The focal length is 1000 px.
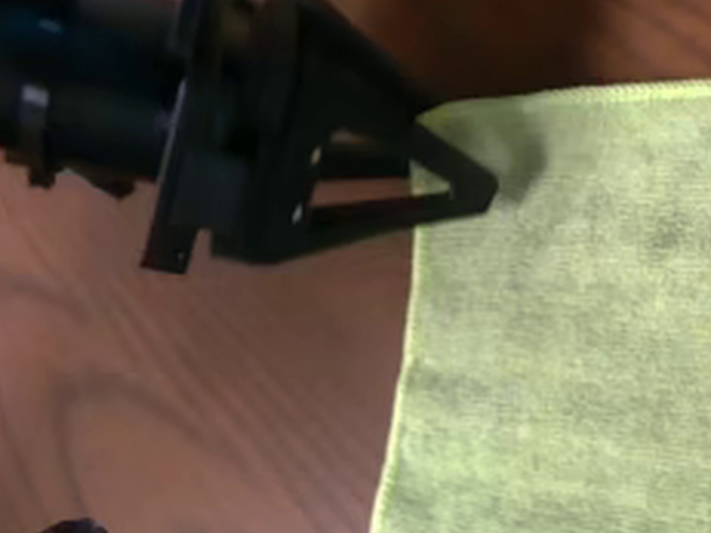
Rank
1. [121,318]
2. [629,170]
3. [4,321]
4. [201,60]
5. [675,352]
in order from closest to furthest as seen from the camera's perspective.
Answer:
[201,60] < [675,352] < [629,170] < [121,318] < [4,321]

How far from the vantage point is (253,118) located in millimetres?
277

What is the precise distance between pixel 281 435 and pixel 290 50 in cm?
16.8

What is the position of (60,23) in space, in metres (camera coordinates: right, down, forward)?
(-0.074, -0.063, 0.281)

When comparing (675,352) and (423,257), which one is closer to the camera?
(675,352)

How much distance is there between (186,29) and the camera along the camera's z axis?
0.266 m

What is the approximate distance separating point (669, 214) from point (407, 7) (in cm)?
14.5

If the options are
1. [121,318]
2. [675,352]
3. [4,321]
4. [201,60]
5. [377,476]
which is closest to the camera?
[201,60]

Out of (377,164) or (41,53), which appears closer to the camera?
(41,53)

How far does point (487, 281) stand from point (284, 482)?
0.363 ft

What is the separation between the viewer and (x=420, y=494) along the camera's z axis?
13.53 inches

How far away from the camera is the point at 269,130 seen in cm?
27.9

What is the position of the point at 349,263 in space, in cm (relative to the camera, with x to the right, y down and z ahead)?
(0.0, -0.1, 38.6)

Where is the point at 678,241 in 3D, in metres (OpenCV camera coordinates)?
(0.100, -0.007, 0.299)

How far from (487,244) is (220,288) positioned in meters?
0.131

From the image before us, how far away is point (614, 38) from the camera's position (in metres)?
0.329

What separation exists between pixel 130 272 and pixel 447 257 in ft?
0.557

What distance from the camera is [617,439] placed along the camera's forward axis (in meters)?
0.301

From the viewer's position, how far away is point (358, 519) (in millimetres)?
361

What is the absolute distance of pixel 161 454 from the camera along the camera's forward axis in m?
0.431

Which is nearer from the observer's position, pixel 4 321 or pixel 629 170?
pixel 629 170

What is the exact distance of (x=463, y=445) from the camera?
1.103 ft

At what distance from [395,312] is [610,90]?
0.112 meters
